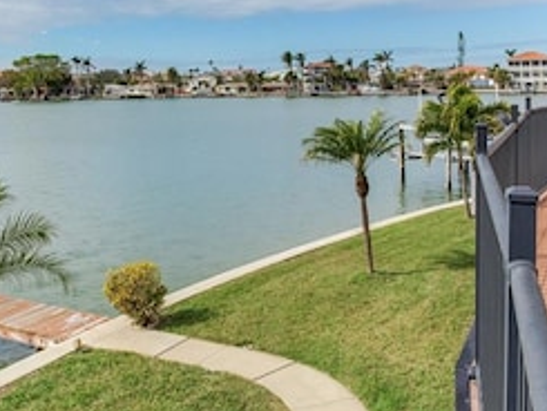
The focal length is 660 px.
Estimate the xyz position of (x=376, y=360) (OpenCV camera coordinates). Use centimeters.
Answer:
(148, 221, 1017)

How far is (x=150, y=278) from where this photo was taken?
12663mm

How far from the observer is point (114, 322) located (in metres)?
13.1

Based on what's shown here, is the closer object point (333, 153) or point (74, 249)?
point (333, 153)

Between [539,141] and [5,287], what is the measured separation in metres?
15.1

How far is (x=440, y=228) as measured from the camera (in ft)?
59.0

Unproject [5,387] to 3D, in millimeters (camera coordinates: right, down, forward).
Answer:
(-4147, 2737, 10435)

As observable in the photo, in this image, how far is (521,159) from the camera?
19.8 feet

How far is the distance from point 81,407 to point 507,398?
906 cm

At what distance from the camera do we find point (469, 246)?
15603 millimetres

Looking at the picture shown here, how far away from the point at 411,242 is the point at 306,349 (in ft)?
22.0

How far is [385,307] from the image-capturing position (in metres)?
12.3

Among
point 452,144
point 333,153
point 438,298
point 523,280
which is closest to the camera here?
point 523,280

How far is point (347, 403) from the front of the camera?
9122 mm

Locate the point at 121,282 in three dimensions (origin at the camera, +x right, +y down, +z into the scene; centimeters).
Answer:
(-288, 139, 1258)

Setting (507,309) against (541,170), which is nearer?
(507,309)

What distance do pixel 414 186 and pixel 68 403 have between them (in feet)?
89.9

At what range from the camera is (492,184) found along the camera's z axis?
7.63 ft

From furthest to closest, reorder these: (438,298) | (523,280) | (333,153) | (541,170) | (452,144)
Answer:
(452,144), (333,153), (438,298), (541,170), (523,280)

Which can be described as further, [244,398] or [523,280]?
[244,398]

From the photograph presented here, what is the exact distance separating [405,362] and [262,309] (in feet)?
12.2

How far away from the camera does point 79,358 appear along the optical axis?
37.3 feet

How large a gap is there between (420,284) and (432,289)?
433mm
